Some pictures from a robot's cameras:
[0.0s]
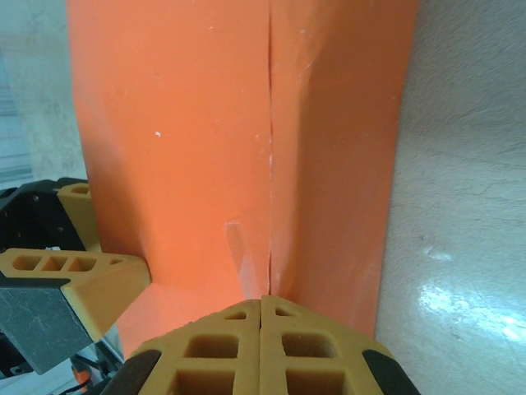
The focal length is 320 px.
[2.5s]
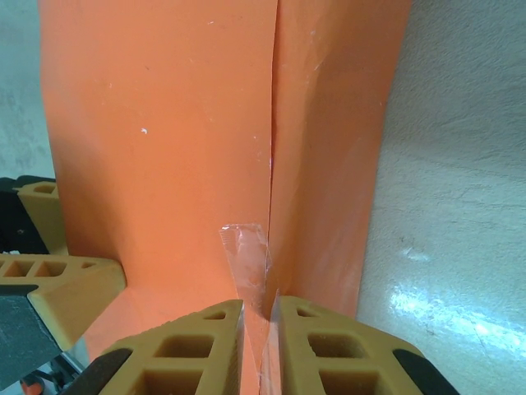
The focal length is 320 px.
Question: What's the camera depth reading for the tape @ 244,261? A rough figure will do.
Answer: 10 centimeters

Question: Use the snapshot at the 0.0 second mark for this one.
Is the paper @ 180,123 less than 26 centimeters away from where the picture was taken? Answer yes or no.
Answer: yes

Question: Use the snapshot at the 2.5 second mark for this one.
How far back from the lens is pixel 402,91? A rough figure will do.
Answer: 13 centimeters

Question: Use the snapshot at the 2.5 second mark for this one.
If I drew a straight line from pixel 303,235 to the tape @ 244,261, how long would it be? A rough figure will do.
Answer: 2 centimeters

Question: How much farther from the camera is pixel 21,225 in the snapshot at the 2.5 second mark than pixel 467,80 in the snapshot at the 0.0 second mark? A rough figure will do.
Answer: 8 centimeters

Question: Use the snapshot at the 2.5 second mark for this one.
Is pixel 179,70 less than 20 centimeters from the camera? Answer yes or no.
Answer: yes

